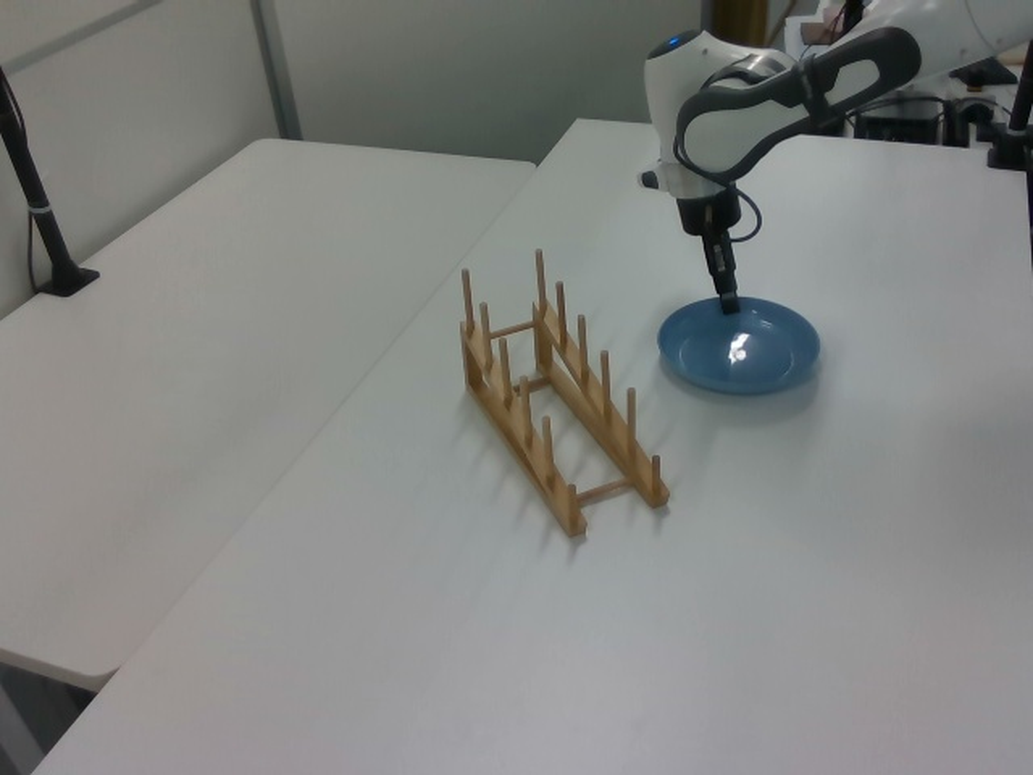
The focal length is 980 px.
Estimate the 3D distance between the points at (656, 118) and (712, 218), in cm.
14.2
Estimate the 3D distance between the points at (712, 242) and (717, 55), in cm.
22.9
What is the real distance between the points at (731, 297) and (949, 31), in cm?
44.9
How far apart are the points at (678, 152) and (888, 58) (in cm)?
29.1
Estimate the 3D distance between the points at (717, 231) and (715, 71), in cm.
19.7
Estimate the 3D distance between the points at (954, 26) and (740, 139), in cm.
22.1
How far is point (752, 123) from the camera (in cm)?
101.4
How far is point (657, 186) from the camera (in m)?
1.245
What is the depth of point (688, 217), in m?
1.227
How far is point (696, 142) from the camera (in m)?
1.048
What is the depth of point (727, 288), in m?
1.264
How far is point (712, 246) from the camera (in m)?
1.231
